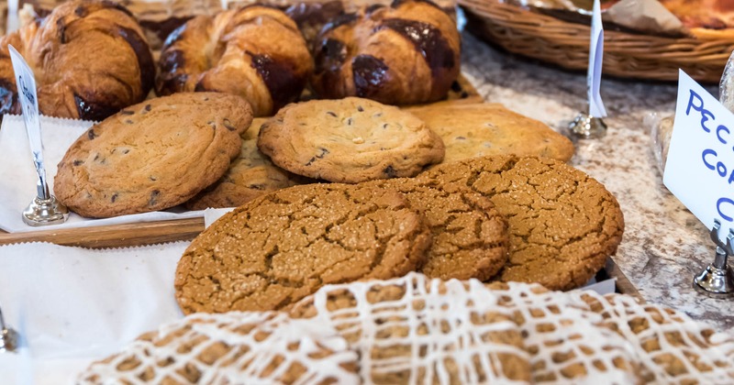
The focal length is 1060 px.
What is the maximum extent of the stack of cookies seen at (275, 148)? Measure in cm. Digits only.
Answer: 26.6
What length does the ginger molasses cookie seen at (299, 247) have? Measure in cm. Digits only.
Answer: 11.3
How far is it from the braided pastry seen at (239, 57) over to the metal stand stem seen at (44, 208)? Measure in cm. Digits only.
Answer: 15.0
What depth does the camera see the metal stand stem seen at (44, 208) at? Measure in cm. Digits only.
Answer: 54.2
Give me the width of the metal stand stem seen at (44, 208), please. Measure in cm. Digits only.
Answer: 2.4
